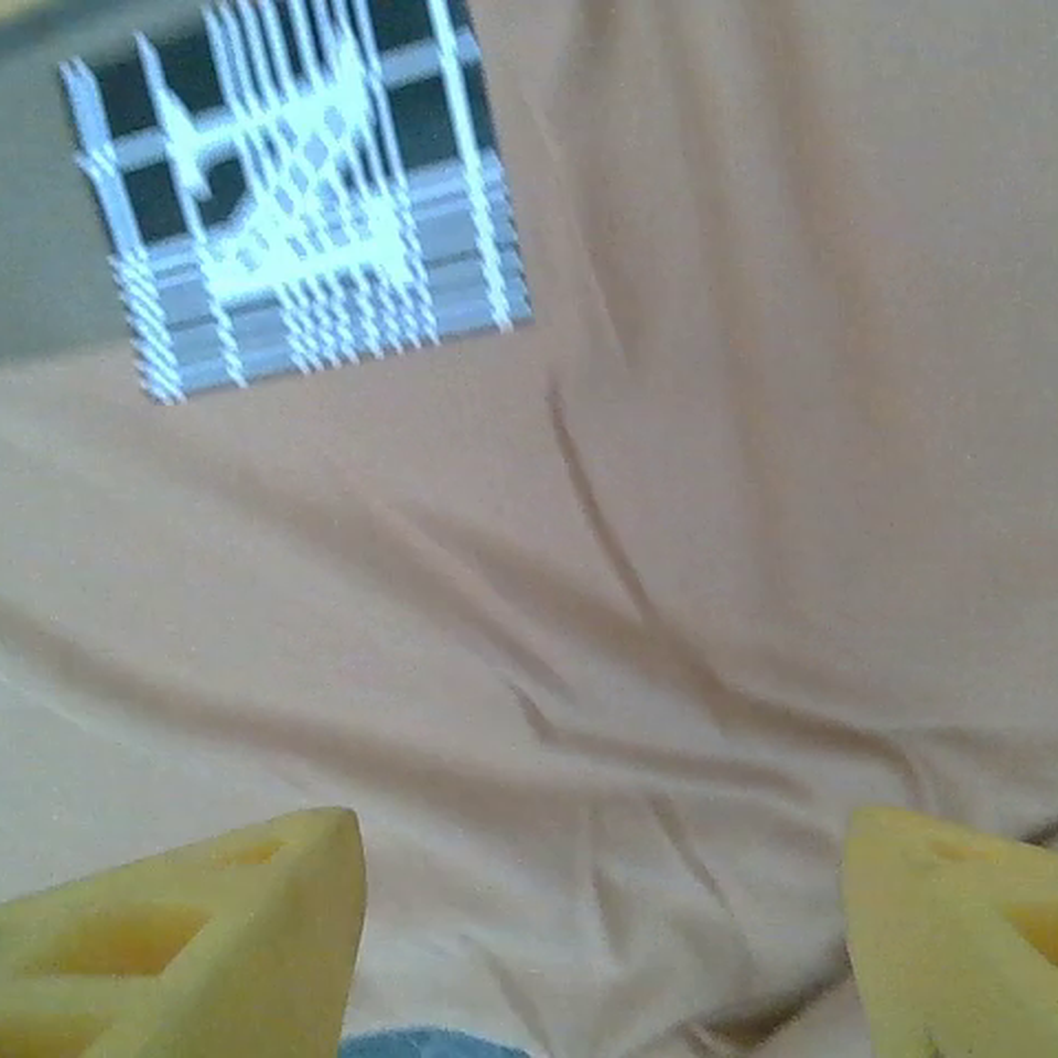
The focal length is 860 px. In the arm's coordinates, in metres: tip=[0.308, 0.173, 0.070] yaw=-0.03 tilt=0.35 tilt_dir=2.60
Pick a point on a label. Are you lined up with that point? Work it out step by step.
Label: at (292, 199)
Spot straight below the gripper: (699, 648)
Error right in the picture ≈ -0.068 m
Error up in the picture ≈ 0.071 m
Picture right, in the arm's axes = (cos(yaw), sin(yaw)) = (cos(-0.03), sin(-0.03)) = (1.000, -0.030)
Picture up, in the arm's axes = (-sin(yaw), cos(yaw)) = (0.030, 1.000)
Move = error right × picture right + error up × picture up = -0.068 × (1.000, -0.030) + 0.071 × (0.030, 1.000) = (-0.066, 0.073) m
Goal = tip + move = (0.308, 0.173) + (-0.066, 0.073) = (0.242, 0.246) m
Length of the move = √((-0.066)² + 0.073²) = 0.098 m
Lined up (within 0.02 m)? 0.098 ≥ 0.02, so no
